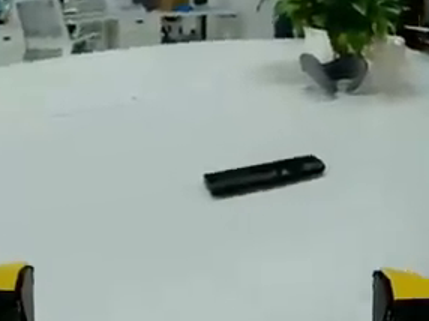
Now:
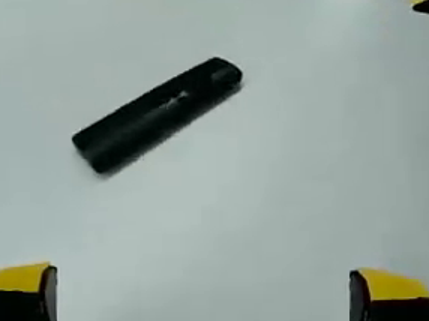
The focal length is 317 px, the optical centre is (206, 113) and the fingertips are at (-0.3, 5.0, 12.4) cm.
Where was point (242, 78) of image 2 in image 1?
[324, 170]
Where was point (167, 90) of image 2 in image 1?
[269, 166]
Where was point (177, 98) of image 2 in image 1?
[278, 172]
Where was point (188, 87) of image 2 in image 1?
[287, 168]
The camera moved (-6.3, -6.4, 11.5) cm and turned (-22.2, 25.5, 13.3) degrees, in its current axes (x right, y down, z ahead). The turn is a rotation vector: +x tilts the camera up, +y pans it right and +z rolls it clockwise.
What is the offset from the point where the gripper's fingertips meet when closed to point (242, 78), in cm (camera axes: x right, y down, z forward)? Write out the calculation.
Match in image 1: (324, 170)
Lens distortion: too large to triangulate
Depth by eye ~ 27.8 cm
Right of the camera = (x - centre x) * depth / focal length = (242 - 206) * 27.8 / 317 = 3.2 cm
Down from the camera = (y - centre y) * depth / focal length = (78 - 113) * 27.8 / 317 = -3.1 cm
From the fingertips = (right, down, depth) - fingertips = (3.2, -3.1, 27.8) - (-0.3, 5.0, 12.4) = (3.5, -8.1, 15.4) cm
Is that point where the fingertips would close? no
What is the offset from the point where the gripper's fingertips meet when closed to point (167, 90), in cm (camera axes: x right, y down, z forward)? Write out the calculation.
Match in image 1: (269, 166)
Lens distortion: small
Without the rotation = (269, 166) rotated by (22.2, -25.5, -13.3) degrees = (121, 41)
Parallax in y = 41 - 90 = -49 px
Pixels from centre = 41 - 113 = -72 px
Depth = (focal length * move down - pixels from centre * move ahead) / parallax = (317 * (-6.4) - (-72) * 11.5) / (-49) = (-2028.8 - (-828)) / (-49) = -1200.8 / (-49) = 24.5 cm
Right of the camera = (x - centre x) * depth / focal length = (167 - 206) * 24.5 / 317 = -3.0 cm
Down from the camera = (y - centre y) * depth / focal length = (90 - 113) * 24.5 / 317 = -1.8 cm
From the fingertips = (right, down, depth) - fingertips = (-3.0, -1.8, 24.5) - (-0.3, 5.0, 12.4) = (-2.7, -6.8, 12.1) cm
Is that point where the fingertips would close? no
